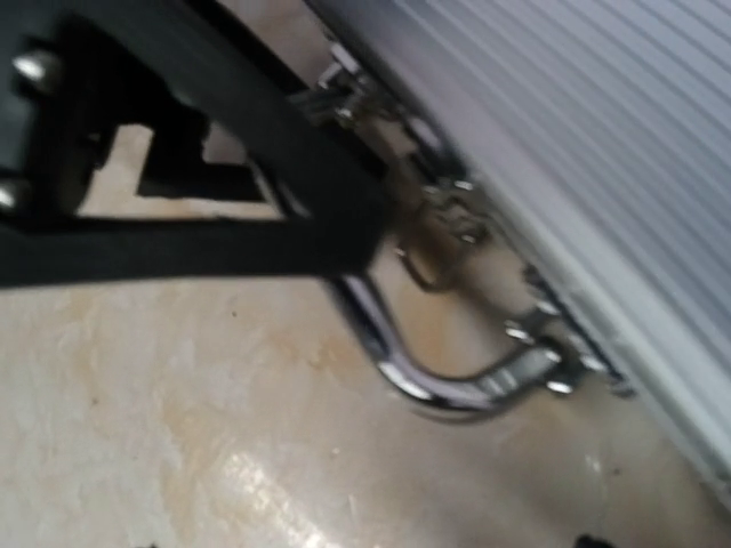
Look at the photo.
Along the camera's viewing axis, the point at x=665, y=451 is one hundred twenty-seven millimetres out.
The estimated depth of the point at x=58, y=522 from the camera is two hundred millimetres.
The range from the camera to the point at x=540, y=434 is one hundred forty-one millimetres.
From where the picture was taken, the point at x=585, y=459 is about one hundred thirty-five millimetres away.
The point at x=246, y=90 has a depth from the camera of ninety-two millimetres.
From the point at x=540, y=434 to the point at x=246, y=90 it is one hundred eight millimetres.
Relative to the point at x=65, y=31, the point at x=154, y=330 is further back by one hundred twenty-five millimetres.
